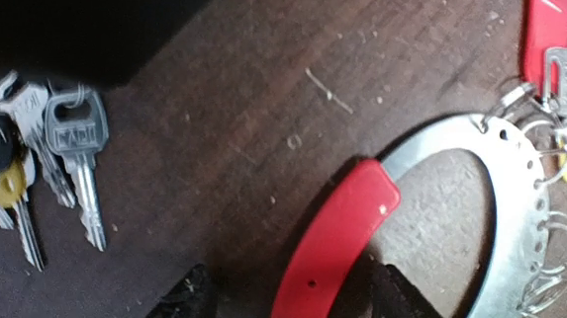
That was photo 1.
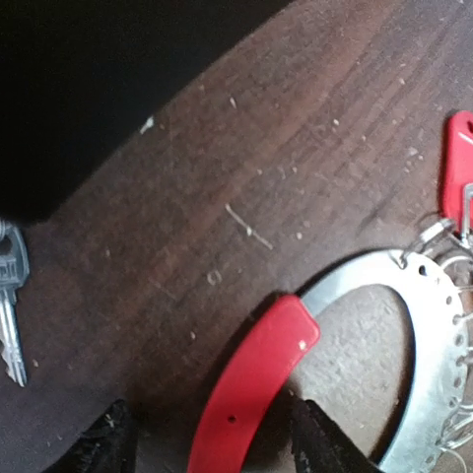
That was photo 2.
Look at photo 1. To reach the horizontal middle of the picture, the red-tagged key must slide left.
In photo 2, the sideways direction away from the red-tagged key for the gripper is left.
